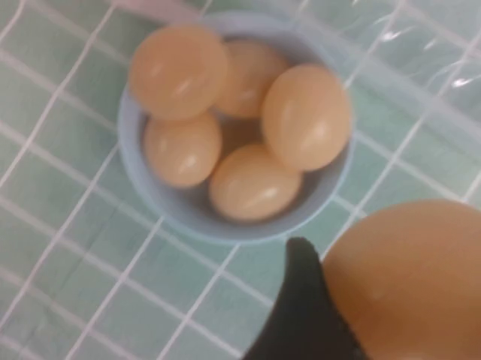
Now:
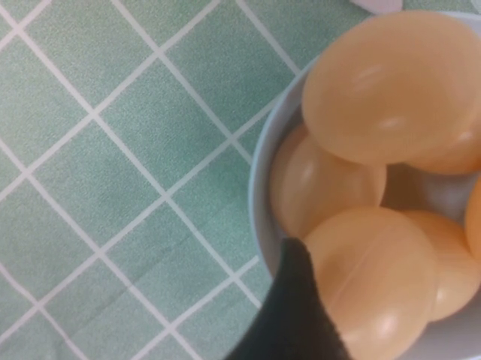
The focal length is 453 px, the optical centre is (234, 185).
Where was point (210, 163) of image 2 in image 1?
[115, 155]
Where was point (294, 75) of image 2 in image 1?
hidden
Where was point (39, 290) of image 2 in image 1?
[24, 277]
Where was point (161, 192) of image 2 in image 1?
[88, 183]
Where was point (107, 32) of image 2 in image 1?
[22, 88]
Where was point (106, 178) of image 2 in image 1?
[48, 185]
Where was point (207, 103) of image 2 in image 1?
[100, 114]
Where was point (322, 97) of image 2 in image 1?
[136, 83]
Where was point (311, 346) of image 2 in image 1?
on the gripper
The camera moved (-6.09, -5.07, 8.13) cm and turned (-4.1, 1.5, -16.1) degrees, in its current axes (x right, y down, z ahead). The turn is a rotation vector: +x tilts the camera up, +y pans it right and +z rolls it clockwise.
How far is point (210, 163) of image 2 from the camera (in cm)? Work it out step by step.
Match in image 1: (115, 155)
Lens distortion: small
Without the rotation = (115, 155) rotated by (4.1, -1.5, 16.1) degrees = (119, 88)
Disparity in x = 119 - 210 = -91 px
Pixels from centre = 119 - 234 = -115 px
Depth = (focal length × move right - pixels from centre × move ahead) / disparity = (453 × (-6.09) - (-115) × 8.13) / (-91) = (-2758.77 - (-934.95)) / (-91) = -1823.82 / (-91) = 20.0 cm
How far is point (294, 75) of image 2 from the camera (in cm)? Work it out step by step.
Match in image 1: hidden, so can't triangulate
Depth by eye ≈ 19.4 cm
